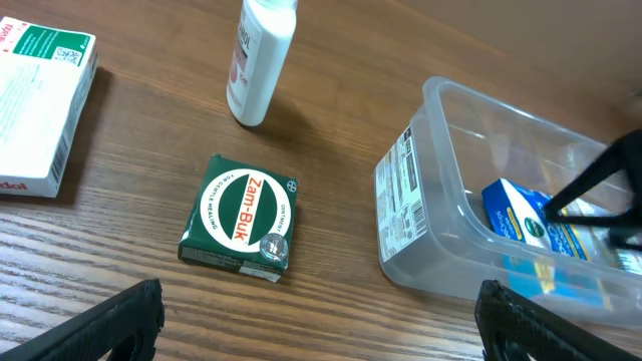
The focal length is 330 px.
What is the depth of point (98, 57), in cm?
25.2
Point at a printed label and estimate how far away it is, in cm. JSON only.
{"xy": [399, 206], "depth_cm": 22.5}
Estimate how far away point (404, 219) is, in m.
0.216
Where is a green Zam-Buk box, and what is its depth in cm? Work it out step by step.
Pixel: (237, 236)
Edges: (228, 270), (260, 169)
Span in pixels = √((260 − 228)² + (270 − 169)²) = 106 px
Physical span ≈ 6.6 cm
Distance from the camera = focal length × physical span / span in pixels = 330 × 6.6 / 106 = 20.5 cm
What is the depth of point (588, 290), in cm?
21.7
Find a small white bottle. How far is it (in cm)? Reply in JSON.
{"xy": [253, 76], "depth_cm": 22.8}
